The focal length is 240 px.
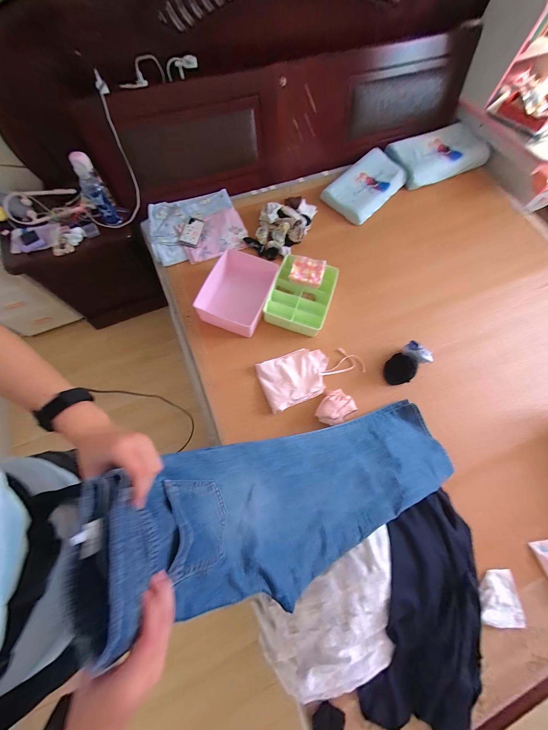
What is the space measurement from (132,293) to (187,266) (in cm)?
44.5

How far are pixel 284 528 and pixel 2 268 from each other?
1463mm

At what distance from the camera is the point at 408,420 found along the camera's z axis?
86.6cm

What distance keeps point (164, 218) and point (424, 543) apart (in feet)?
5.034

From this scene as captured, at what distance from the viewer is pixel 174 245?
3.522ft

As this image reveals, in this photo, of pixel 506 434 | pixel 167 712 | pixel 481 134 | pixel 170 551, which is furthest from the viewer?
pixel 481 134

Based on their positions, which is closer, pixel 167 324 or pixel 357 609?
pixel 357 609

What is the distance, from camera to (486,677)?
24.52 inches

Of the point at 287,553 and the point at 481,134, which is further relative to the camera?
the point at 481,134

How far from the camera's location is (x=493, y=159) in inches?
49.29

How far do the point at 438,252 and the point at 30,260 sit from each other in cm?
183.5

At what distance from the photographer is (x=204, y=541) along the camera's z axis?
36.8cm

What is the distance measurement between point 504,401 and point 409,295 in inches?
21.59

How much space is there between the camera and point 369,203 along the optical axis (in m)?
1.241

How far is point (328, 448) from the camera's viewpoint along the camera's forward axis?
69.9cm

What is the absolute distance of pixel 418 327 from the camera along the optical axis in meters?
1.031

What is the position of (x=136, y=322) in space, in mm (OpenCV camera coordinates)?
(-843, -261, 1483)

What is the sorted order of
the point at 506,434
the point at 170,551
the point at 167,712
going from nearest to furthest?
the point at 170,551
the point at 506,434
the point at 167,712

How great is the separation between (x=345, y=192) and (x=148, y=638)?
1589mm

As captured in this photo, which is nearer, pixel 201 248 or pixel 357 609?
pixel 357 609

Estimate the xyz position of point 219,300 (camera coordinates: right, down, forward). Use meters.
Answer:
(-0.230, -0.275, 1.030)

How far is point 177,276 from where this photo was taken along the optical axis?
1.070m

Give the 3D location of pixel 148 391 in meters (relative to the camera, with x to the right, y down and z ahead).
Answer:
(-0.736, 0.152, 1.419)
